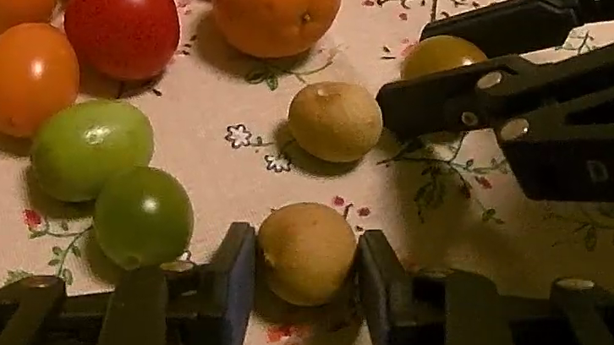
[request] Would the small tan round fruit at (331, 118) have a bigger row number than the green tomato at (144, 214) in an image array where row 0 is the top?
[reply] no
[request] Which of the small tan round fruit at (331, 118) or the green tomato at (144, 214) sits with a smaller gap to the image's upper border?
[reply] the small tan round fruit
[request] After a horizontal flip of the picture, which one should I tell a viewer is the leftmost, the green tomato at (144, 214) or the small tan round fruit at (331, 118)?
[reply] the small tan round fruit
